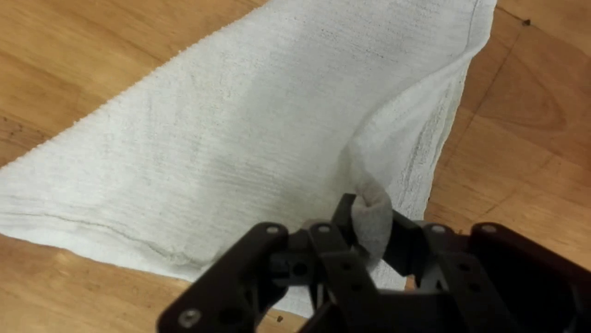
Q: depth of point 465,28
Reply in plain English.
A: Point 465,28 sits 0.21 m from the camera.
Q: I'd like the distance from the camera to point 285,33. Reply in plain English.
A: Point 285,33 sits 0.21 m from the camera.
Q: What depth does the camera see point 517,67 at? Reply in plain English.
A: Along the camera's viewing axis, point 517,67 is 0.26 m out.
Q: How far does point 79,316 lie from the point of view of this shot? Reply in plain English.
A: Along the camera's viewing axis, point 79,316 is 0.29 m out.
Q: I want to know how far point 116,287 is from the camera. Reply in plain English.
A: Point 116,287 lies at roughly 0.29 m from the camera.
